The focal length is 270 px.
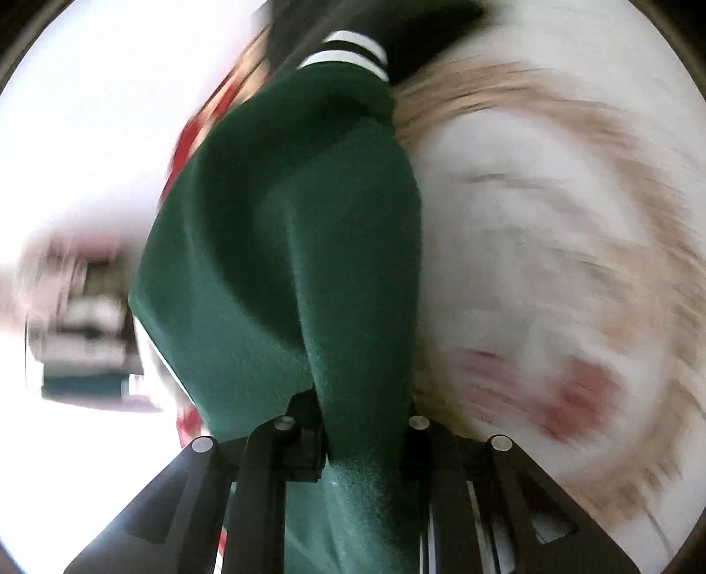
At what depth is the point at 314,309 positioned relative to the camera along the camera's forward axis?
0.085m

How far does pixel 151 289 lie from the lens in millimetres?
142

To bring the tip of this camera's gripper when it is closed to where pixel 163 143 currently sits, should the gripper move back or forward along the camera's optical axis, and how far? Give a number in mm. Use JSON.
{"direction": "forward", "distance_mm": 659}

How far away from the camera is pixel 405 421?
77 mm

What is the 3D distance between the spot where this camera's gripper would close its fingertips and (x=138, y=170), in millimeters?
1339

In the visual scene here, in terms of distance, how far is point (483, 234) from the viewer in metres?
0.125

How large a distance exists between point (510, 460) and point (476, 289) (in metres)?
0.091

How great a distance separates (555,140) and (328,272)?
0.445 ft

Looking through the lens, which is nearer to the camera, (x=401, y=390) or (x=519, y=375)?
(x=401, y=390)

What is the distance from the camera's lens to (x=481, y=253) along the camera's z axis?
126 mm

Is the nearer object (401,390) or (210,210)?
(401,390)

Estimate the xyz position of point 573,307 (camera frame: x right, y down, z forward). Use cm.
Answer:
(10.4, 0.4, 9.5)

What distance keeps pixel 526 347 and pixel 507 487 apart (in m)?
0.084

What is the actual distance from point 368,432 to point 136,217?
1.623 metres

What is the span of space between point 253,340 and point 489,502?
10.9cm

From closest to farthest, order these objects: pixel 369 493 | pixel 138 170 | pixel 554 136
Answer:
pixel 369 493 → pixel 554 136 → pixel 138 170

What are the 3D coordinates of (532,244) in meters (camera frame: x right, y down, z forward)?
(0.089, -0.026, 0.109)

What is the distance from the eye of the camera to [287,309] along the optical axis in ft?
0.365

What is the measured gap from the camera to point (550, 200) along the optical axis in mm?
100

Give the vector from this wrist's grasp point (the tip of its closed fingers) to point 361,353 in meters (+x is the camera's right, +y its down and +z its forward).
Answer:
(0.003, -0.020, -0.048)

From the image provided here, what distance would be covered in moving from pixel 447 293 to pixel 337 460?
100 mm

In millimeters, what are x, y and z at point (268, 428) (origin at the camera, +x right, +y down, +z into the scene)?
(-24, 38, 73)

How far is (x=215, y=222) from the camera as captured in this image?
0.111m

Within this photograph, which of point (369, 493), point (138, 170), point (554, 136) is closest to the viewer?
point (369, 493)

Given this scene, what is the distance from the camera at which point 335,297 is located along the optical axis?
0.276 ft

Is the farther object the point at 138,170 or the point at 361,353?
the point at 138,170

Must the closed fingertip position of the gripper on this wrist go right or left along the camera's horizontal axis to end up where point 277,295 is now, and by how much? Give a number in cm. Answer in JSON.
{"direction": "left", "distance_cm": 3.1}
